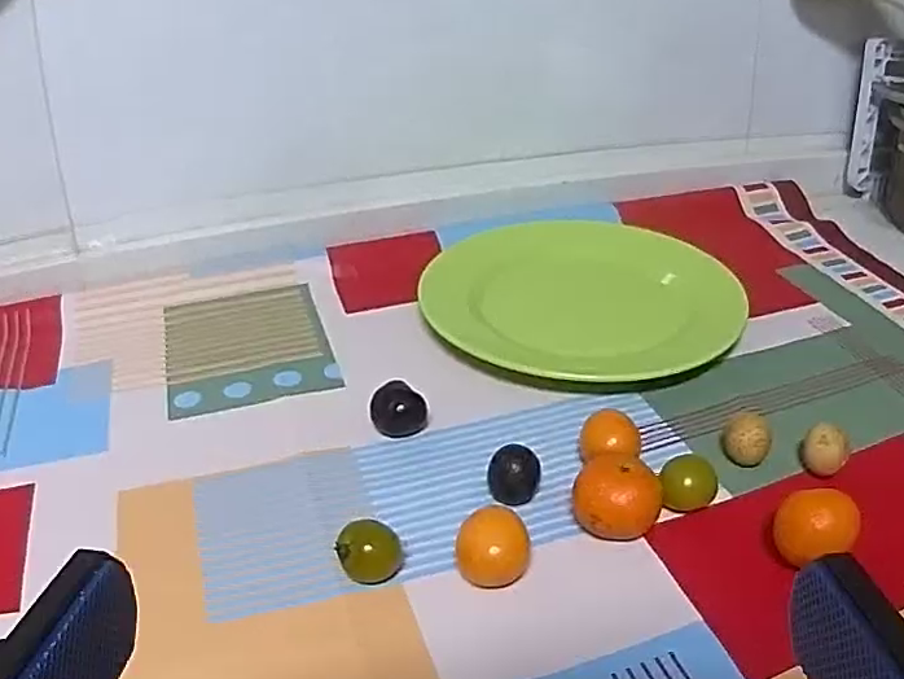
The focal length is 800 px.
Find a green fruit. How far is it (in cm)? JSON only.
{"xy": [367, 548], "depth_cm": 32.4}
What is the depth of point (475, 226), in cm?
62.0
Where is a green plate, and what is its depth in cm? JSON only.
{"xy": [553, 297], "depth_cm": 54.5}
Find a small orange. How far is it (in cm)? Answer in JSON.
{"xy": [618, 495], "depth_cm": 34.0}
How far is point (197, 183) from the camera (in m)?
0.556
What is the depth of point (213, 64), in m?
0.517
